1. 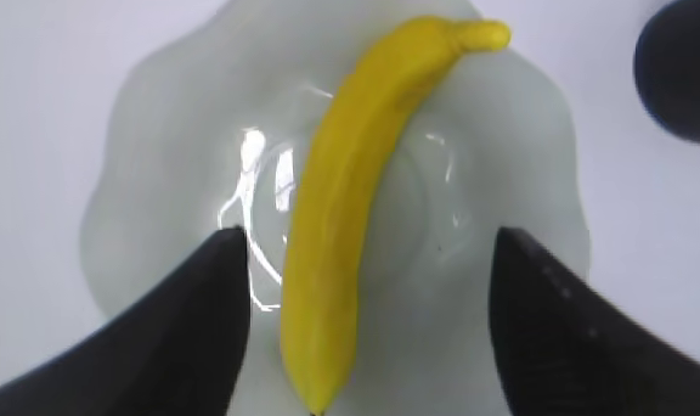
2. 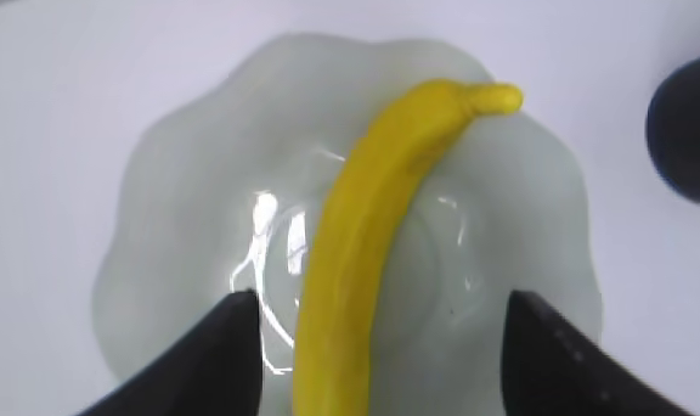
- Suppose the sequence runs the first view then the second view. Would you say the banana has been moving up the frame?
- no
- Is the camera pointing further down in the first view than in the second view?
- yes
